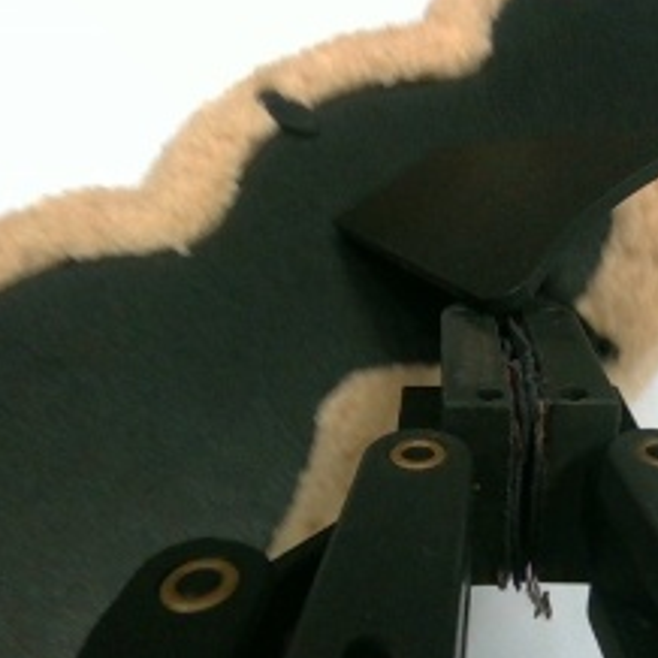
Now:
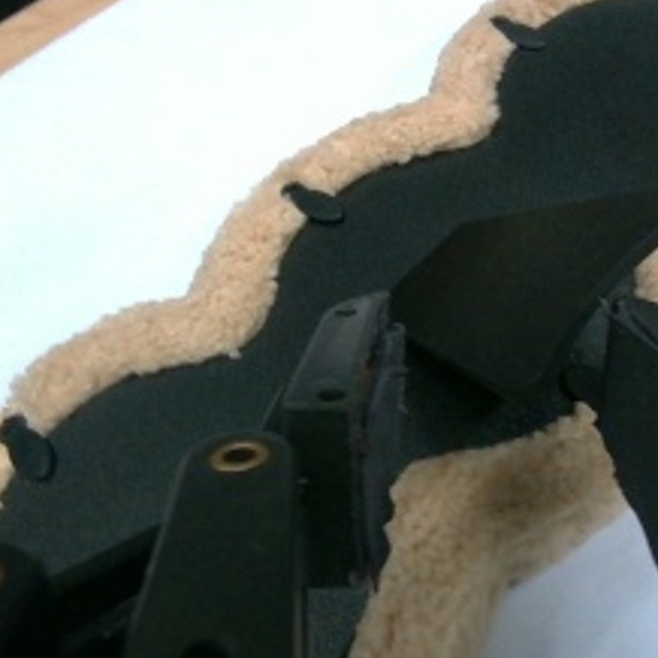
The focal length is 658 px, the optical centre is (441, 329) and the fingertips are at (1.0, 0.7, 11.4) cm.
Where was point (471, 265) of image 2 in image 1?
[447, 183]
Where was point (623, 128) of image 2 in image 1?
[616, 76]
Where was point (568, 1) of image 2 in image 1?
out of view
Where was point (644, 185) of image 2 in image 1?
[633, 129]
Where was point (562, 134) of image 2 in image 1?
[555, 75]
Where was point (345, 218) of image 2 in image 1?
[320, 132]
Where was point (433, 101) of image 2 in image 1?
[424, 26]
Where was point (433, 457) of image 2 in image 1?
[378, 367]
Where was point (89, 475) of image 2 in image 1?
[6, 357]
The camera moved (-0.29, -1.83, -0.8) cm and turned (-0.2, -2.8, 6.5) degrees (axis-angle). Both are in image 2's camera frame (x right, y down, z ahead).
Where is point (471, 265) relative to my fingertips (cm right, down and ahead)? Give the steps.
Match in image 1: (447, 183)
Lens distortion: small
Corrected for the turn = (447, 183) rotated by (0.2, 2.8, -6.5) degrees = (462, 179)
Parallax in y = 179 - 265 = -86 px
Pixels from centre = 179 - 329 = -150 px
Depth = (focal length * move down - pixels from centre * move ahead) / parallax = (658 * (-1.83) - (-150) * (-0.8)) / (-86) = (-1204.14 - 120) / (-86) = -1324.14 / (-86) = 15.4 cm
Right of the camera = (x - centre x) * depth / focal length = (471 - 441) * 15.4 / 658 = 0.7 cm
Down from the camera = (y - centre y) * depth / focal length = (265 - 329) * 15.4 / 658 = -1.5 cm
From the fingertips = (right, down, depth) - fingertips = (0.7, -1.5, 15.4) - (1.0, 0.7, 11.4) = (-0.3, -2.2, 4.0) cm
Is that point where the fingertips would close? no
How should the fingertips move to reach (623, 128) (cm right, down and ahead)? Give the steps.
Match in image 1: (616, 76)
Lens distortion: small
Corrected for the turn = (616, 76) rotated by (0.2, 2.8, -6.5) degrees = (621, 50)
Parallax in y = 50 - 128 = -78 px
Pixels from centre = 50 - 329 = -279 px
Depth = (focal length * move down - pixels from centre * move ahead) / parallax = (658 * (-1.83) - (-279) * (-0.8)) / (-78) = (-1204.14 - 223.2) / (-78) = -1427.34 / (-78) = 18.3 cm
Right of the camera = (x - centre x) * depth / focal length = (623 - 441) * 18.3 / 658 = 5.1 cm
Down from the camera = (y - centre y) * depth / focal length = (128 - 329) * 18.3 / 658 = -5.6 cm
From the fingertips = (right, down, depth) - fingertips = (5.1, -5.6, 18.3) - (1.0, 0.7, 11.4) = (4.1, -6.3, 6.9) cm
Is that point where the fingertips would close? no
